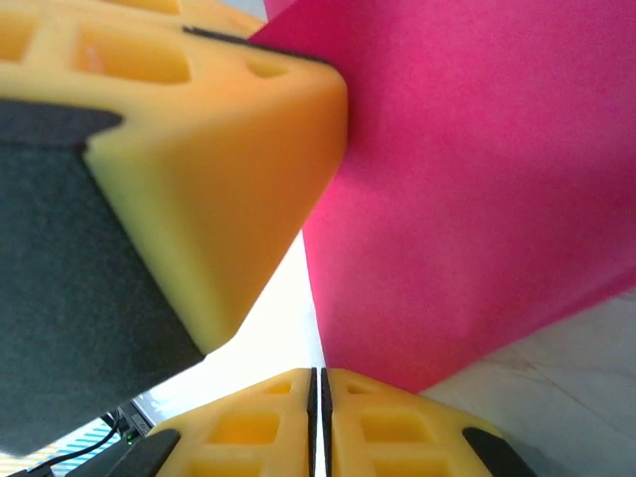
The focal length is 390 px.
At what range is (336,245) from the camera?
2.93 inches

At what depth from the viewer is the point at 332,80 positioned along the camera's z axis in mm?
52

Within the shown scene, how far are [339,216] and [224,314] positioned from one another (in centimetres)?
3.1

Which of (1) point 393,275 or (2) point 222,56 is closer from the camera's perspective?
(2) point 222,56

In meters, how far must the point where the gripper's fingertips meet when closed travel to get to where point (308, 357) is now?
0.009

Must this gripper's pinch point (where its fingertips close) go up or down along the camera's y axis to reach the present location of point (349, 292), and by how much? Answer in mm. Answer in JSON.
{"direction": "up", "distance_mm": 25}

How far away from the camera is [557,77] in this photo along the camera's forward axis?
0.040 metres

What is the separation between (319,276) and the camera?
0.271ft

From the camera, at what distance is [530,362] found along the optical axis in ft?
0.180

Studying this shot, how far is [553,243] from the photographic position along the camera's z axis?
0.046 m

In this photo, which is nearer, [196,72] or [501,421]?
[196,72]

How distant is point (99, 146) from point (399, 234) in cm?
4.6

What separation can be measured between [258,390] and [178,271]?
0.153ft

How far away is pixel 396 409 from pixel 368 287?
22 mm

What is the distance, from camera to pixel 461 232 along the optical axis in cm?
5.4

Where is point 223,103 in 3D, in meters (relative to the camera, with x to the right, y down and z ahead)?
(-0.008, -0.013, 0.036)

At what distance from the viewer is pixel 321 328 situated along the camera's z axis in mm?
90

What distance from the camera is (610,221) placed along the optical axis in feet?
0.134

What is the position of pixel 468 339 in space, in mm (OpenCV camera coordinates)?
(24, 15, 60)

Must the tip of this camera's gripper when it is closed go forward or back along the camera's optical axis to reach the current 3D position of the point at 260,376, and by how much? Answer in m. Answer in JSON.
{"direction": "forward", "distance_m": 0.033}

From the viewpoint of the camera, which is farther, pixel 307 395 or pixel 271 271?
pixel 307 395

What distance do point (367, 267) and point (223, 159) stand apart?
41mm

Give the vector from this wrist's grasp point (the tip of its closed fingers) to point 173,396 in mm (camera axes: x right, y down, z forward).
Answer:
(-86, 59, 141)

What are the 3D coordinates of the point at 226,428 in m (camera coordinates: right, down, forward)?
(-0.015, 0.033, 0.067)
